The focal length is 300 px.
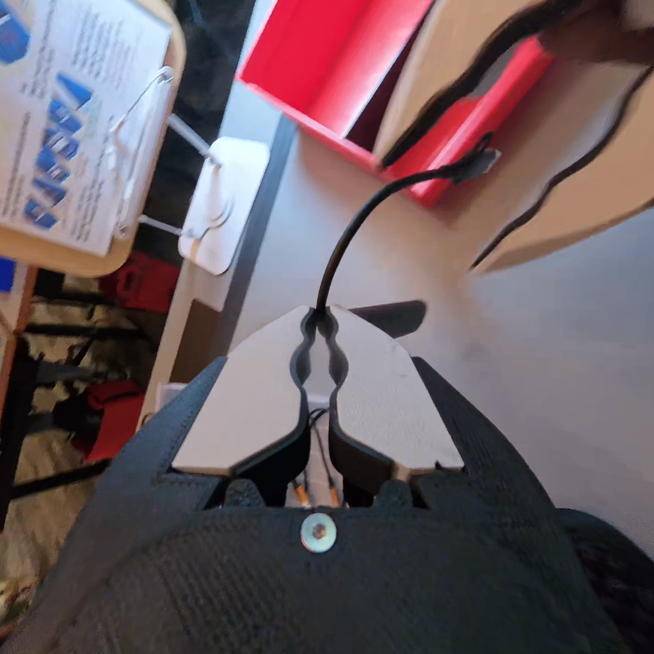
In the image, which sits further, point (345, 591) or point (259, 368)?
point (259, 368)

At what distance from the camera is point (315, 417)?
0.387m

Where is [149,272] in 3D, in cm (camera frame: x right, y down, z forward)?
(-100.9, -30.6, 166.3)

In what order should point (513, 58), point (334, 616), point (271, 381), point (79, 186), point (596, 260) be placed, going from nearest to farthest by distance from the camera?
point (334, 616) → point (271, 381) → point (596, 260) → point (513, 58) → point (79, 186)

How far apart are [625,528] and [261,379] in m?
0.329

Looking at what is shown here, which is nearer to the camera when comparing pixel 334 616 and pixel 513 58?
pixel 334 616

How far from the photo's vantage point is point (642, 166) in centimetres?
9.2

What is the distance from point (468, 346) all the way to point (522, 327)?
5.0cm

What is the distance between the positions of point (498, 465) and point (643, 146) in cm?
10.4

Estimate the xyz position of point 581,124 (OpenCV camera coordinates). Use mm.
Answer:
(228, -181, 274)

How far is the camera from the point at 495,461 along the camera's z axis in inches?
2.59

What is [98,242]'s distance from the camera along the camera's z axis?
384 mm

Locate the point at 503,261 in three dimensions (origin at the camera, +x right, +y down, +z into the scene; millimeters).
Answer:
(74, -27, 127)

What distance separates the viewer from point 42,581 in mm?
2608

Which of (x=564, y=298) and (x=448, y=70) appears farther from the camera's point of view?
(x=564, y=298)

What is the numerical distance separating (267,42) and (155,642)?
51.8 centimetres

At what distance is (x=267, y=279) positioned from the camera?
46.2cm

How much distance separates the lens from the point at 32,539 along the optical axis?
278.0cm

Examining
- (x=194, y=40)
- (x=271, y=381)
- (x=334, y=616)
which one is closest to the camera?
(x=334, y=616)

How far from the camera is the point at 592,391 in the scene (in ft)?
0.836

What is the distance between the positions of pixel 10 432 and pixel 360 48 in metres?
2.026

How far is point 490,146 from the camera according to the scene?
312mm

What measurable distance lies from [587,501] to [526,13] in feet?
1.074
